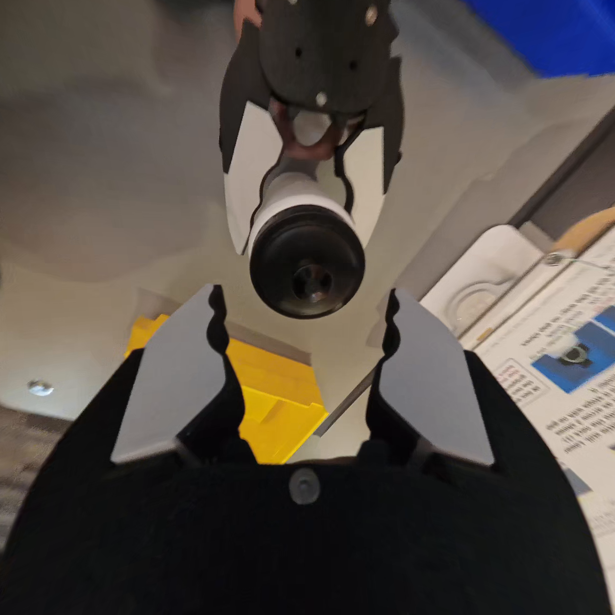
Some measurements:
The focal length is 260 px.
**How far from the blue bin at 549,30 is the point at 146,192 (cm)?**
It comes to 40.9 centimeters.

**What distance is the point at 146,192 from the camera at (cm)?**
Roughly 30.2 centimeters from the viewpoint.

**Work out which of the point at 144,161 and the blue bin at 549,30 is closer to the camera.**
Going with the blue bin at 549,30.

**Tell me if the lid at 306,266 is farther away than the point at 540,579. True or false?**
True.

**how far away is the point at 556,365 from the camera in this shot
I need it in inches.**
The point at 556,365 sits about 9.8 inches away.

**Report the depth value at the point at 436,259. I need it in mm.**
Roughly 380 millimeters.

